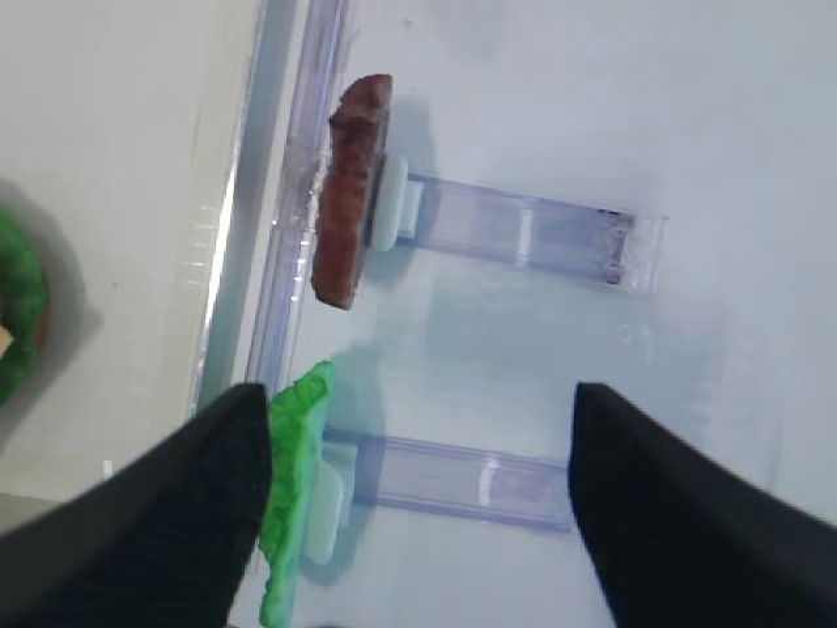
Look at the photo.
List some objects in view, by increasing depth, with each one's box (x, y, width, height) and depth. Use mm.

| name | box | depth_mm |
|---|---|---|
| brown toy meat slice | [311, 75, 81, 234] | 206 |
| green toy vegetable | [259, 361, 76, 267] | 234 |
| green toy vegetable | [0, 205, 47, 199] | 275 |
| clear plastic tray | [247, 0, 478, 628] | 310 |

